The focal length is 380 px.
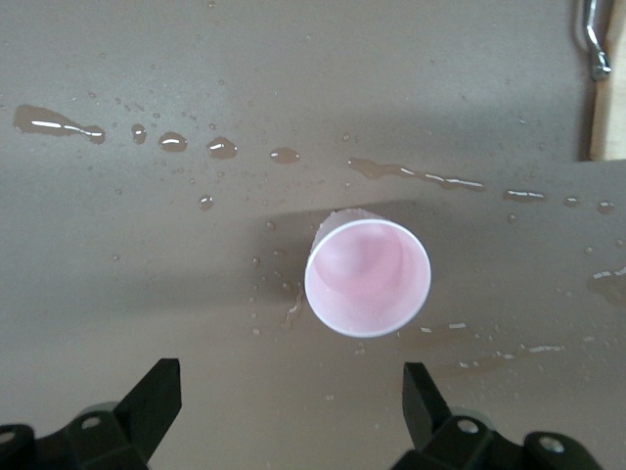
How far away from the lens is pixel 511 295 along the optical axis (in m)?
0.33

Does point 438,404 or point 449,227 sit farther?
point 449,227

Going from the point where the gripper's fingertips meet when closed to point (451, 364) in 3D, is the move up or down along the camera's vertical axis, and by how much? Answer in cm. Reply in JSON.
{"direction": "down", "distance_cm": 5.4}

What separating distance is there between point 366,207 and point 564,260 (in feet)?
0.59

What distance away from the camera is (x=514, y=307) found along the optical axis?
13.20 inches

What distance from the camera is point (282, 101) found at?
0.28m

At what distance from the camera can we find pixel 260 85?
27.3 cm

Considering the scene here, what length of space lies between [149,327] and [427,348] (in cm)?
24.7

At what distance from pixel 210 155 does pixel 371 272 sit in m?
0.15

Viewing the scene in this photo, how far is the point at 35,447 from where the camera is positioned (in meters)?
0.10

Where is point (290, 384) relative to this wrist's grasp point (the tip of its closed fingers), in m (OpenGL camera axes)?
(-0.014, -0.071, -0.184)

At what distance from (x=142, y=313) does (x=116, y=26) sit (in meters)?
0.22

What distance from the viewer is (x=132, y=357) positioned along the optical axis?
333mm

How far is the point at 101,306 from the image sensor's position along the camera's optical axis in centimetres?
31.8

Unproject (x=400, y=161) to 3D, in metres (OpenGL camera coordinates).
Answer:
(0.065, 0.060, -0.294)

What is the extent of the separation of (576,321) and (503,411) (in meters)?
0.11

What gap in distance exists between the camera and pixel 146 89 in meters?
0.27

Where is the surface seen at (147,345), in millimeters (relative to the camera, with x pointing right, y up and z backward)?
(-148, -93, -330)

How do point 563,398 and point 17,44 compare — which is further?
point 563,398

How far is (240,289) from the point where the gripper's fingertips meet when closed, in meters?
0.17

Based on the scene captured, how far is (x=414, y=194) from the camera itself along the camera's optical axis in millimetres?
302

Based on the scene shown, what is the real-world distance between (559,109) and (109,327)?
1.331 ft

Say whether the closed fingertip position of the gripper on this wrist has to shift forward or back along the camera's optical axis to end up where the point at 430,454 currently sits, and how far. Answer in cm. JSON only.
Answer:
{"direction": "back", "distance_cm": 7.7}

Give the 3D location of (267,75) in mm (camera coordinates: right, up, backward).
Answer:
(-35, 117, -272)

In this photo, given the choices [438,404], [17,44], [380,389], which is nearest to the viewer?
[438,404]

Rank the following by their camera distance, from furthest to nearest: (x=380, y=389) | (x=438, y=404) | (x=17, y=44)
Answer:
(x=380, y=389)
(x=17, y=44)
(x=438, y=404)
